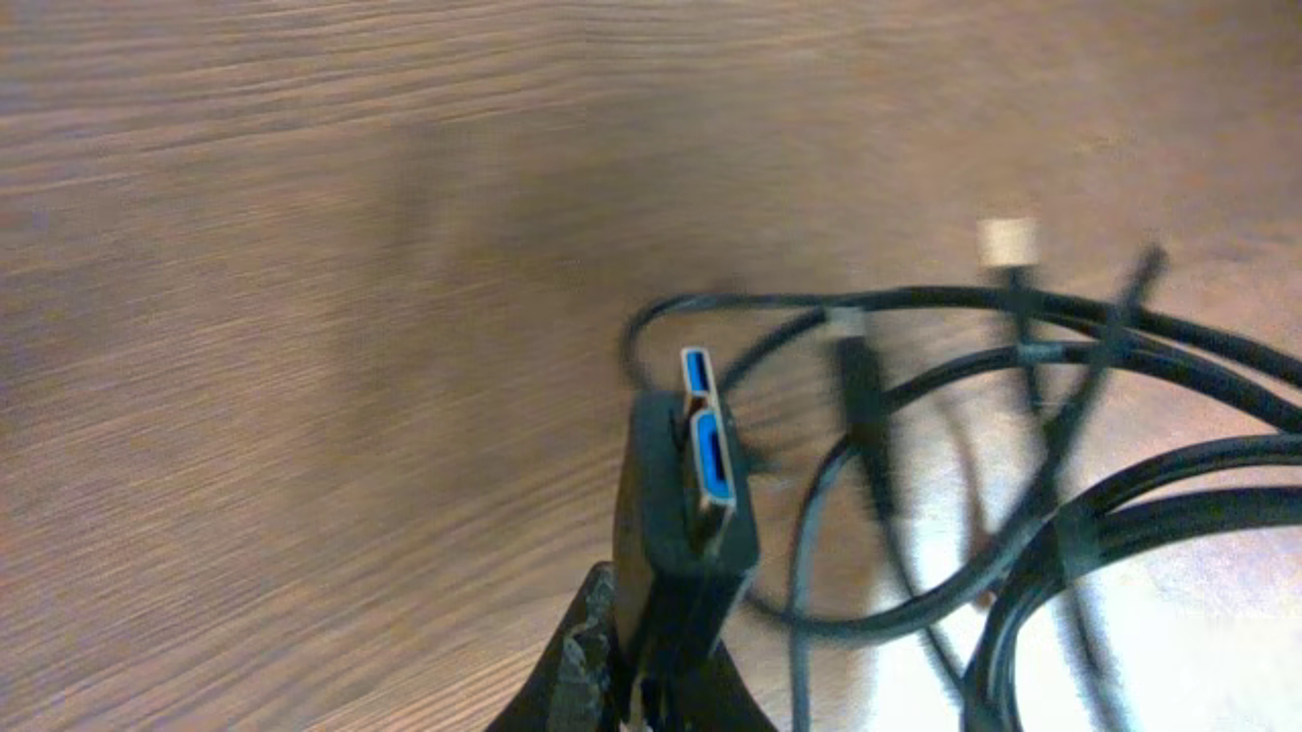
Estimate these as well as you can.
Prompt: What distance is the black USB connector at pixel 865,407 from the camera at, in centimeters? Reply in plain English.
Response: Looks like 27.8 centimeters.

